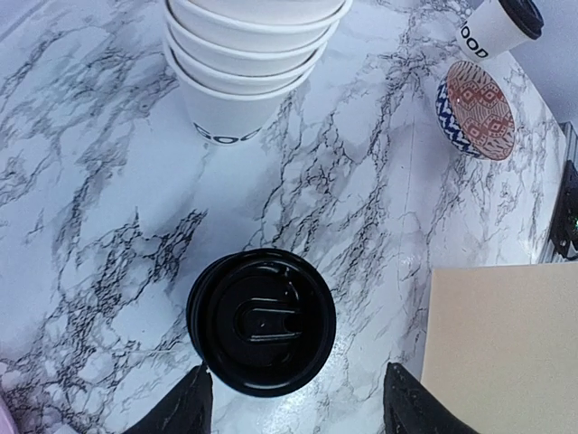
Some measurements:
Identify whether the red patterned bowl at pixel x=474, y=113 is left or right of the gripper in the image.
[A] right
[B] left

A

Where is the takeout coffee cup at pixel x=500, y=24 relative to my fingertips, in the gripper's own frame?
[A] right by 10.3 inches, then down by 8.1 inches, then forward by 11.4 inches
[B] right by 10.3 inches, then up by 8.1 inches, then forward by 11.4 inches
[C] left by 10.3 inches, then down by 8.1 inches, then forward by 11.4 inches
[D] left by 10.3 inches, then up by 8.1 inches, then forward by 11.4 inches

B

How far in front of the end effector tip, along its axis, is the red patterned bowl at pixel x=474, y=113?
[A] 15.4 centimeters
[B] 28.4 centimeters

B

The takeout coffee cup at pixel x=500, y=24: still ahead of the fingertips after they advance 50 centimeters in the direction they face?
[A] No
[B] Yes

A

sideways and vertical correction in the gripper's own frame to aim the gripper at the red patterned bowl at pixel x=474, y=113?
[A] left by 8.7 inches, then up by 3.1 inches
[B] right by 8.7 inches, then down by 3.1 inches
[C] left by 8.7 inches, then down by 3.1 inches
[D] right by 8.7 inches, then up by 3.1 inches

D

